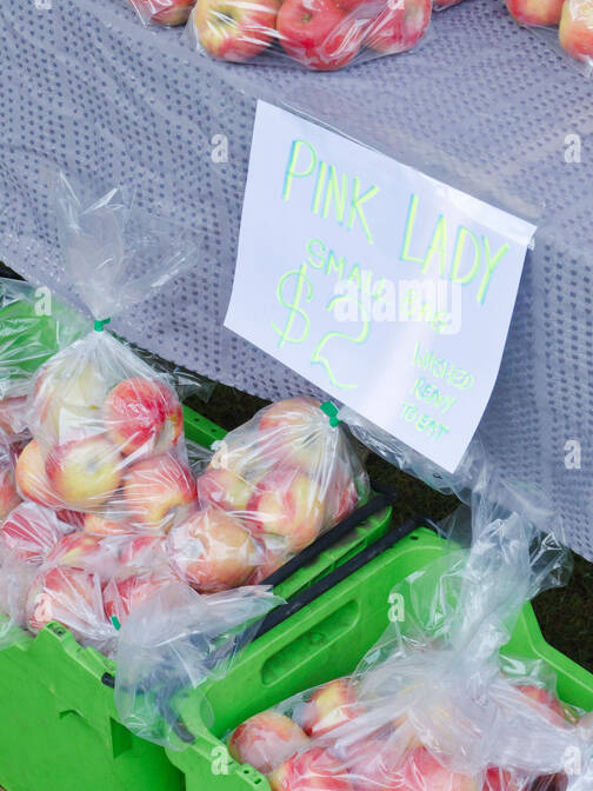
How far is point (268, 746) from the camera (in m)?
1.413
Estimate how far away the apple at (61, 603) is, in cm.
151.2
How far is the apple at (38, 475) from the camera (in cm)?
161.7
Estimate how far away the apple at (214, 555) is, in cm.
150.6
